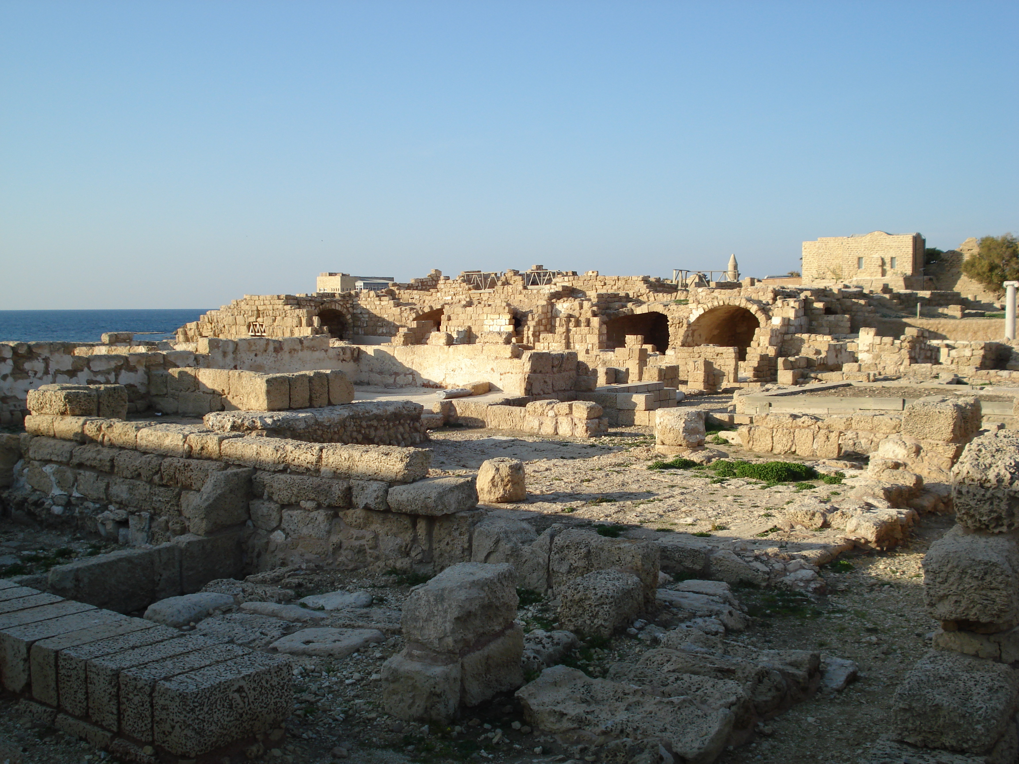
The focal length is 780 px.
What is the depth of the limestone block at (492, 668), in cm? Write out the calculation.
Opposite edges: (516, 622), (465, 705)
True size ≈ 45.2 cm
Apparent size = √((516 − 465)² + (705 − 622)²) = 97 px
Depth = focal length × true size ÷ apparent size = 780 × 45.2 ÷ 97 = 363.5 cm
